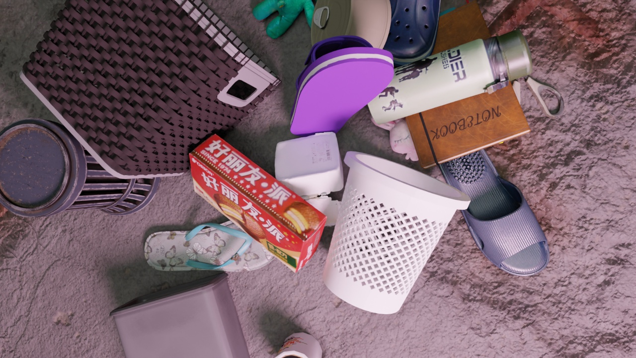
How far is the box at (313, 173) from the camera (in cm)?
77.5
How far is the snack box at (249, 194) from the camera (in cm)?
73.8
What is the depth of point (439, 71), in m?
0.63
